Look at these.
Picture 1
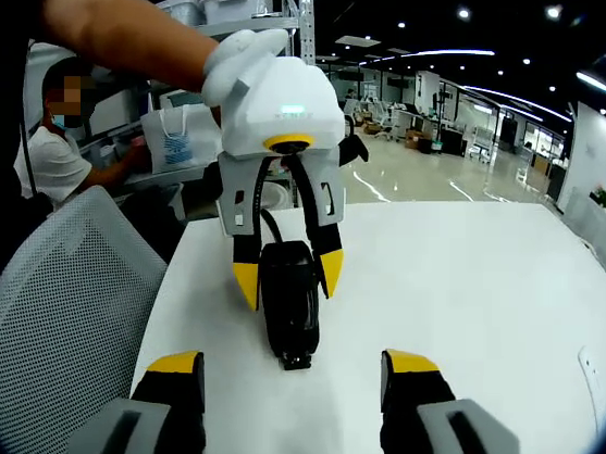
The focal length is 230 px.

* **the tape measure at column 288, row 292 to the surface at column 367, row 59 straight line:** 643.6 centimeters.
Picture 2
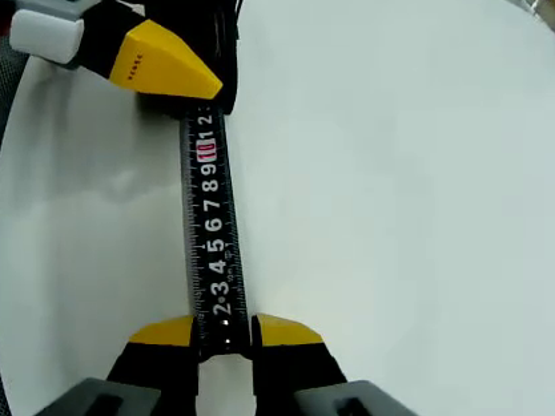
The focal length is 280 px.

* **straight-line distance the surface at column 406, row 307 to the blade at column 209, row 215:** 12.4 centimeters.
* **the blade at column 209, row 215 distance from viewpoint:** 12.3 centimeters.
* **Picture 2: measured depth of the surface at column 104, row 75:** 9.0 centimeters.
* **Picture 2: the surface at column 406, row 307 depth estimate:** 14.7 centimeters.
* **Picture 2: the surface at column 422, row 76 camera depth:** 19.4 centimeters.
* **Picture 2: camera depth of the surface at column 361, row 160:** 16.5 centimeters.
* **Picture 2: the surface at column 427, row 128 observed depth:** 18.0 centimeters.
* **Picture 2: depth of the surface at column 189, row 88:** 10.8 centimeters.
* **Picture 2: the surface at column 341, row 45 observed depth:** 19.0 centimeters.
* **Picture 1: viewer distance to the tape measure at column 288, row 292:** 16.5 centimeters.
